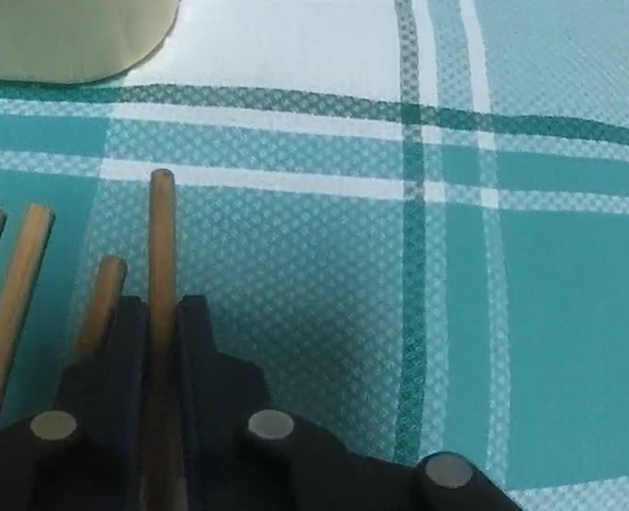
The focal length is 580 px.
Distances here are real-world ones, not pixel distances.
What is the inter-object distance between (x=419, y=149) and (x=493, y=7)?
0.062m

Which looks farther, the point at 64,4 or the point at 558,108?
the point at 558,108

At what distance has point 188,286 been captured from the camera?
0.128 metres

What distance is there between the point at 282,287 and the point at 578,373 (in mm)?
79

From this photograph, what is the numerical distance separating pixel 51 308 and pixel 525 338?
0.369ft

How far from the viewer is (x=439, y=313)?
0.134 metres

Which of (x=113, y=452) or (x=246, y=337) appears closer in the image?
(x=113, y=452)

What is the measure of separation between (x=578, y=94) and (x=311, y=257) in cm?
9.9

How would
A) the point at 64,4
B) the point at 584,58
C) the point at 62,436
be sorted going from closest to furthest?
the point at 62,436, the point at 64,4, the point at 584,58

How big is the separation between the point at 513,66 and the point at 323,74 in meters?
0.060

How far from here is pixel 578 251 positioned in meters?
0.143

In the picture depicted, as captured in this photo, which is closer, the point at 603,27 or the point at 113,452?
the point at 113,452

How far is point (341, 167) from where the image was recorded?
5.61 inches

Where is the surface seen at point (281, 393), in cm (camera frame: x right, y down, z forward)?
(-0.6, 3.0, 12.4)

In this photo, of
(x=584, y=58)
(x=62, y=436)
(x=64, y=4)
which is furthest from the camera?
(x=584, y=58)

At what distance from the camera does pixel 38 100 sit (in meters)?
0.138

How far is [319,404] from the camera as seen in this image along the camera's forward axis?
0.124m

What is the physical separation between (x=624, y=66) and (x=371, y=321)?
0.124m

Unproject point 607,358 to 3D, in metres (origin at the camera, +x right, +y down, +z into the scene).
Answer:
(0.078, 0.029, 0.135)

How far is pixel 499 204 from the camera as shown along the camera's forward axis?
0.145m

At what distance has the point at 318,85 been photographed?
0.149 metres

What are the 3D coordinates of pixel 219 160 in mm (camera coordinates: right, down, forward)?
(-23, -23, 139)

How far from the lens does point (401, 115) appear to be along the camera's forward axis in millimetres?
149
